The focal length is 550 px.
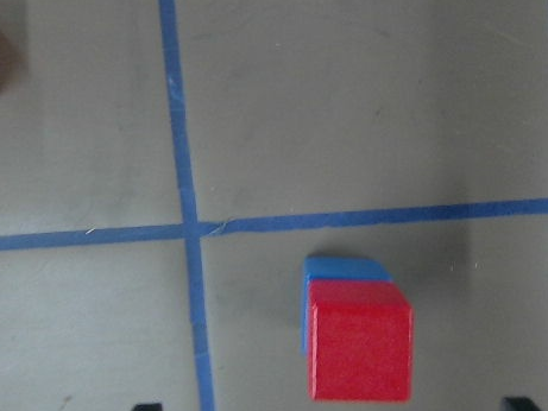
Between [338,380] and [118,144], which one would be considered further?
[118,144]

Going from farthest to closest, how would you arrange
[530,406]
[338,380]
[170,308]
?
[170,308] → [338,380] → [530,406]

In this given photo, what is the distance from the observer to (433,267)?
0.354 m

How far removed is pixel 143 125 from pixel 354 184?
0.452ft

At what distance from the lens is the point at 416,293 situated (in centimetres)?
35.6

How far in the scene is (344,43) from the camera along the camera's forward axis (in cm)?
33.9

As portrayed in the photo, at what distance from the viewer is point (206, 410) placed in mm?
369

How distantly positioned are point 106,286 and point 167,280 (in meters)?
0.040

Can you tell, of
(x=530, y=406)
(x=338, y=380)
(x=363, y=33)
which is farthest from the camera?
(x=363, y=33)

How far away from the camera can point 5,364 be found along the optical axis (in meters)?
0.369

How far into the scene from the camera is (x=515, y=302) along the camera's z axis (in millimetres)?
355

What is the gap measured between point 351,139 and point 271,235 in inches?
3.12

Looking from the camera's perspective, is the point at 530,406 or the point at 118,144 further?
the point at 118,144

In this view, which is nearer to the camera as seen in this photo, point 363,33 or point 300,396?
point 363,33

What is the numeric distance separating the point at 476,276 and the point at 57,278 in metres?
0.271

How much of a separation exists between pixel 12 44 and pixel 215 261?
18.4 centimetres

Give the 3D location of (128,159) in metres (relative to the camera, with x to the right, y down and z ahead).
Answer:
(-0.091, -0.029, 0.351)

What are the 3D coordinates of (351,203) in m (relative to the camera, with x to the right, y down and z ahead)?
(0.049, -0.001, 0.351)

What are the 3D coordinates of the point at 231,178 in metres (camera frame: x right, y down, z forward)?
(-0.027, -0.017, 0.351)

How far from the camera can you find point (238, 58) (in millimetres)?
342

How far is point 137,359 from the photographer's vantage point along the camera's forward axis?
36.7 cm

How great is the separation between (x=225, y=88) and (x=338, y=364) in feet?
0.591

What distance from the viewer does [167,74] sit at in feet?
1.131
